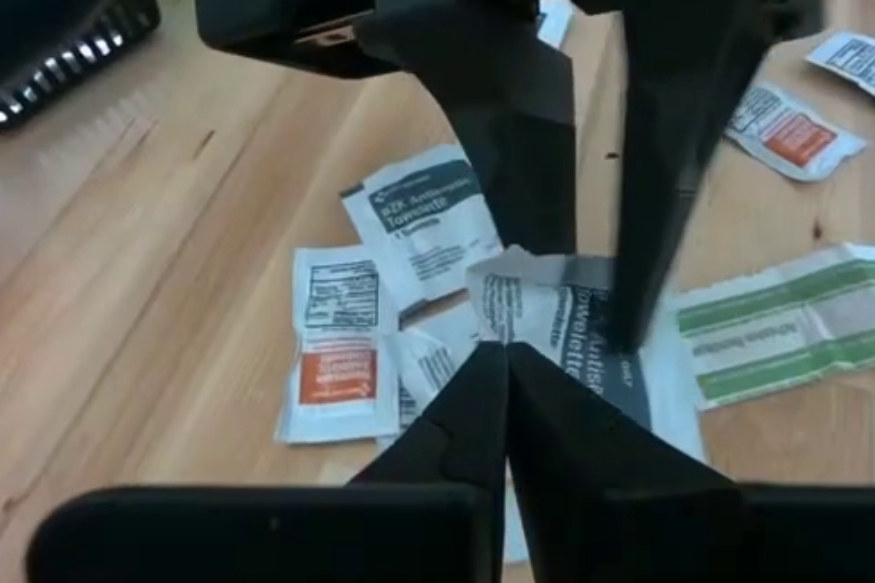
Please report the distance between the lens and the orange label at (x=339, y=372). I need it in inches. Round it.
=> 7
